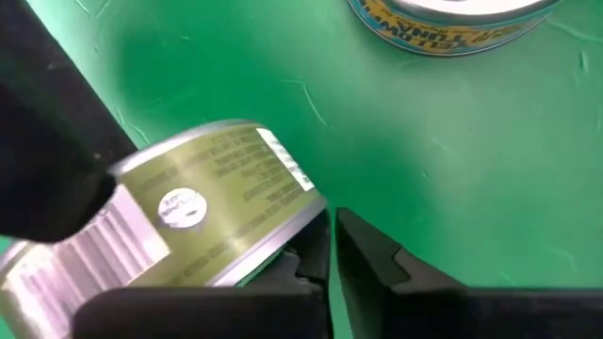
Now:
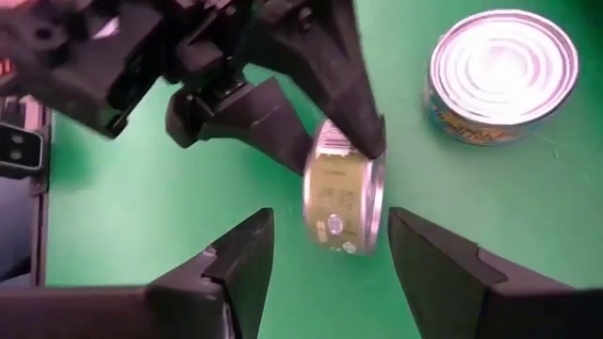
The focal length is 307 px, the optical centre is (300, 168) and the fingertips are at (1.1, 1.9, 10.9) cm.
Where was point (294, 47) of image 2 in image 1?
out of view
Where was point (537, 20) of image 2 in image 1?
out of view
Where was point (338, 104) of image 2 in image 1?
out of view
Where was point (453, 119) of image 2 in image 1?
[386, 10]
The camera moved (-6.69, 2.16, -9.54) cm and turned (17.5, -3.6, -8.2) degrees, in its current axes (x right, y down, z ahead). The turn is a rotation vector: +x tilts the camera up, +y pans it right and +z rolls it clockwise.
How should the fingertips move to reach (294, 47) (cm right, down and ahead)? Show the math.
Same point in image 1: out of view, so can't triangulate
Estimated depth ≈ 11.4 cm
Right of the camera = (x - centre x) * depth / focal length = (294 - 300) * 11.4 / 307 = -0.2 cm
Down from the camera = (y - centre y) * depth / focal length = (47 - 168) * 11.4 / 307 = -4.5 cm
From the fingertips = (right, down, depth) - fingertips = (-0.2, -4.5, 11.4) - (1.1, 1.9, 10.9) = (-1.3, -6.4, 0.5) cm
Between the fingers? no
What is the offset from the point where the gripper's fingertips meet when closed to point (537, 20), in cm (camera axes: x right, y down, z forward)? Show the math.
Same point in image 1: out of view, so can't triangulate
Estimated depth ≈ 19.2 cm
Right of the camera ≈ 15.0 cm
Down from the camera ≈ -9.4 cm
From the fingertips = (right, down, depth) - fingertips = (15.0, -9.4, 19.2) - (1.1, 1.9, 10.9) = (13.9, -11.3, 8.3) cm
Between the fingers? no
